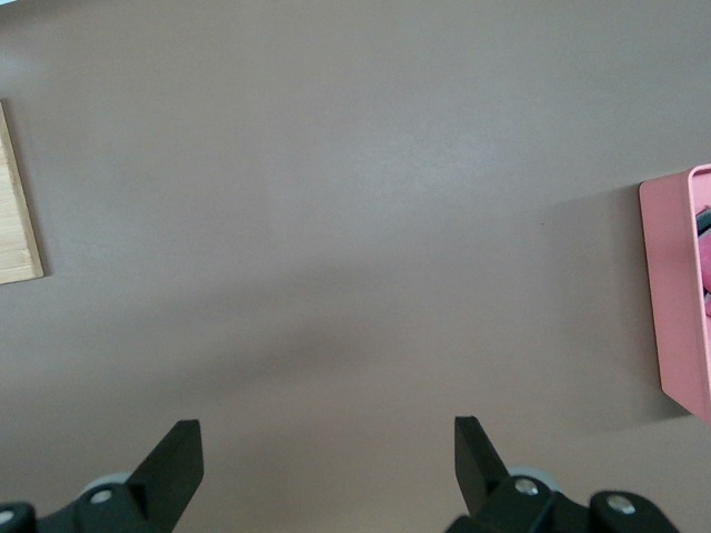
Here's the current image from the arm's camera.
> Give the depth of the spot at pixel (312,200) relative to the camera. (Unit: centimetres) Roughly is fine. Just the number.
58
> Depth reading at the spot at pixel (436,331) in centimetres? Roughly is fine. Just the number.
60
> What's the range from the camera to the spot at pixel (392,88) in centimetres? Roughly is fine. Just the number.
56
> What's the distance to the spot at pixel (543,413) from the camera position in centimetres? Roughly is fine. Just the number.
61
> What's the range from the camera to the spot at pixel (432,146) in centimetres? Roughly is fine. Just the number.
57
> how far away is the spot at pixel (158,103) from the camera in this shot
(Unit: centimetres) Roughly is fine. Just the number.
57
